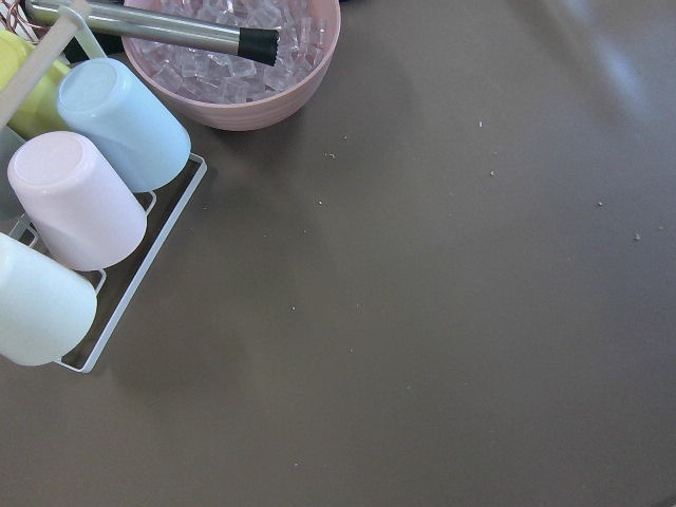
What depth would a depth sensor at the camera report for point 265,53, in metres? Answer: Approximately 0.450 m.
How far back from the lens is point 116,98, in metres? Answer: Approximately 0.338 m.
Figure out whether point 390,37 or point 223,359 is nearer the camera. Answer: Point 223,359.
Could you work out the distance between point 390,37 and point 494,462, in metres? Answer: Approximately 0.454 m.
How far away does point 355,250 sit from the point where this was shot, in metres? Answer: Approximately 0.473 m.
